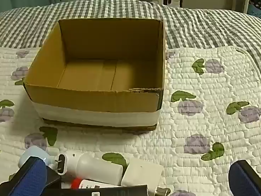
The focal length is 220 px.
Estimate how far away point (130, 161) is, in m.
0.311
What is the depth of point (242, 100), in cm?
38.9
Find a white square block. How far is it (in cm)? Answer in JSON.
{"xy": [142, 174], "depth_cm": 29.5}
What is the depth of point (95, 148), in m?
0.352
